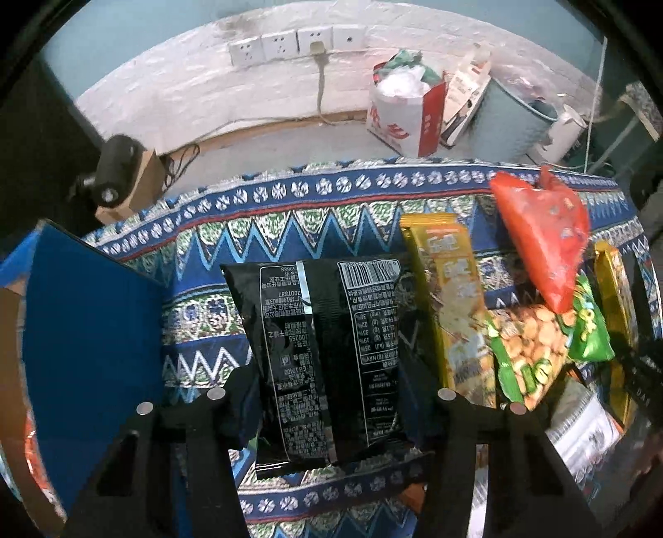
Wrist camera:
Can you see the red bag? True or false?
True
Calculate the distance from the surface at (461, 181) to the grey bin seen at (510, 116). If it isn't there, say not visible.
About 59.1 centimetres
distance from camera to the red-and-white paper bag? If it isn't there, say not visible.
About 48.5 centimetres
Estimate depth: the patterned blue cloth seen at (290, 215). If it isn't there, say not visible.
About 16.5 centimetres
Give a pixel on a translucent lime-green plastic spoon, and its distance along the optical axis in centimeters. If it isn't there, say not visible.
not visible
